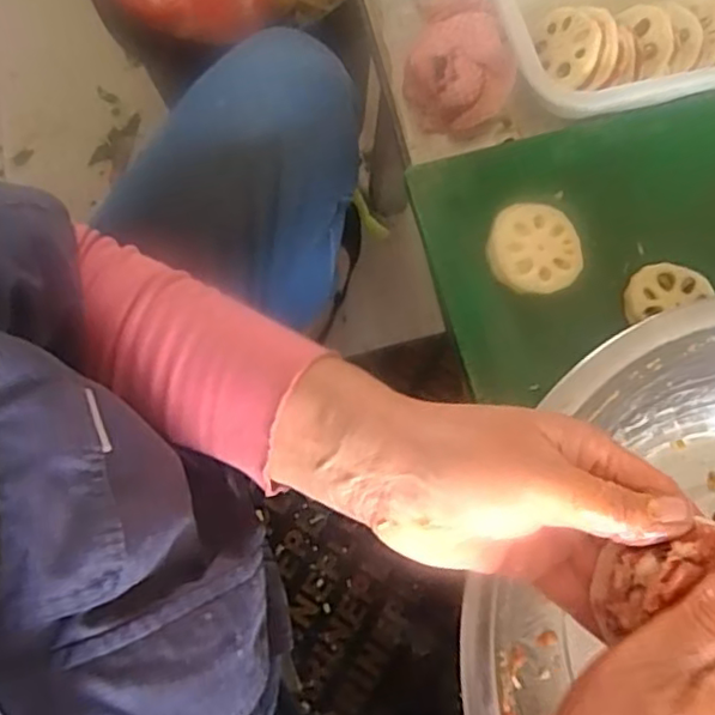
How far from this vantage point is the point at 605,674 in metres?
0.279

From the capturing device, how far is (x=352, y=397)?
308mm

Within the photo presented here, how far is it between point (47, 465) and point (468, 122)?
396 mm

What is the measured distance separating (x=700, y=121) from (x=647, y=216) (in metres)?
0.090

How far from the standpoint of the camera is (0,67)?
0.996 metres

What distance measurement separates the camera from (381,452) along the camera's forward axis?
29.2 cm

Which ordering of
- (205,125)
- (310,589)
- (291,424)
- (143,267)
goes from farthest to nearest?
(310,589) → (205,125) → (143,267) → (291,424)

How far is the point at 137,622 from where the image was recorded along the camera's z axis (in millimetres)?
282

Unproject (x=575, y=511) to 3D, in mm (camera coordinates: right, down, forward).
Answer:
(85, 58, 282)

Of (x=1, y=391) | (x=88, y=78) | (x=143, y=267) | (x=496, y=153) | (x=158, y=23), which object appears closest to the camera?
(x=1, y=391)

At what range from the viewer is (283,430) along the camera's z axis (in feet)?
1.051

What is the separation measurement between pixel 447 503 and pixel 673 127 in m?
0.390

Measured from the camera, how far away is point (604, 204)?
1.650 feet

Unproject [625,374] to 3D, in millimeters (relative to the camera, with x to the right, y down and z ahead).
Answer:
(156, 7, 408)

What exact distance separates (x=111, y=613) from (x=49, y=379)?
91mm

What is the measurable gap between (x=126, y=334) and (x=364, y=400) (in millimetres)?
126

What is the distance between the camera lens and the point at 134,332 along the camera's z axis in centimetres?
34.7

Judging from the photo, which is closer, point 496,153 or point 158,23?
point 496,153

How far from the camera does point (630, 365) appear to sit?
404 mm

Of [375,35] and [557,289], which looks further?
[375,35]

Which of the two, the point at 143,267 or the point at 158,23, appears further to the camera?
the point at 158,23

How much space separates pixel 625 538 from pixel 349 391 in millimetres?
125

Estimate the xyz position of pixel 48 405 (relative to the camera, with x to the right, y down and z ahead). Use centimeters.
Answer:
(-10.7, 1.5, 25.0)
